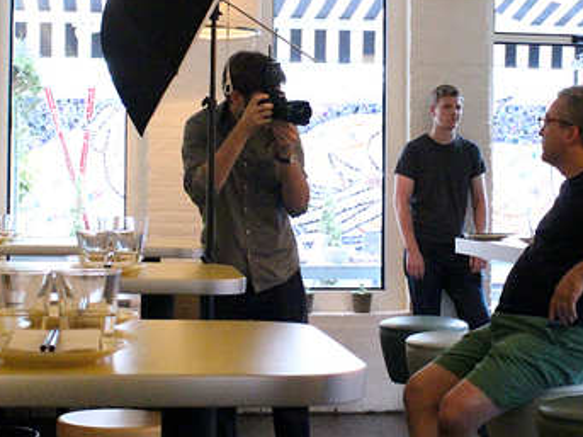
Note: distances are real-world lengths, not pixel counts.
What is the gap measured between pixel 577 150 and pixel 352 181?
177 inches

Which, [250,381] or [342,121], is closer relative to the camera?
[250,381]

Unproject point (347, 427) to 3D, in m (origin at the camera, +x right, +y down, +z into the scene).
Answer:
(0.31, 1.14, 6.47)

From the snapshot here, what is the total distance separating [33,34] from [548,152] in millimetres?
4920

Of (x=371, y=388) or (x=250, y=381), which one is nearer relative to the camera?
(x=250, y=381)

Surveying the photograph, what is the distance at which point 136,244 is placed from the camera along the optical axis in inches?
119

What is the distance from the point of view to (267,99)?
330 cm

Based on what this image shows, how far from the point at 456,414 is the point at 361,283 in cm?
469

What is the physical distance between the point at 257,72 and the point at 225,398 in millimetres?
2318

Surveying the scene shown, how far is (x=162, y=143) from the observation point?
7.13 meters

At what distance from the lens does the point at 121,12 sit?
2.81 m

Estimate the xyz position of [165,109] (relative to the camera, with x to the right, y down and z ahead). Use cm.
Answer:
(-75, -65, 710)

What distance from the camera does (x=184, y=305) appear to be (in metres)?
4.55

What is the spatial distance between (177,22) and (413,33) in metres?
4.73

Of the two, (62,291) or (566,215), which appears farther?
(566,215)

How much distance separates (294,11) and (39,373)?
6.26 meters

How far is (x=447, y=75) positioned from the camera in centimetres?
729

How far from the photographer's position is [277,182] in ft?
12.8

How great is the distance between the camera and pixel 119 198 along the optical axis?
7.46 m

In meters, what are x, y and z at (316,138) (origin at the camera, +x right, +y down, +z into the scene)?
(0.17, -0.52, 7.66)

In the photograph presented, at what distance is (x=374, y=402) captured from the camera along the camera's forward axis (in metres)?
6.97

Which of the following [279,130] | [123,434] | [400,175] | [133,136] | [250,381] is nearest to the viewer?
[250,381]

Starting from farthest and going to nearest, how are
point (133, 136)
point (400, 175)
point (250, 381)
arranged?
point (133, 136)
point (400, 175)
point (250, 381)
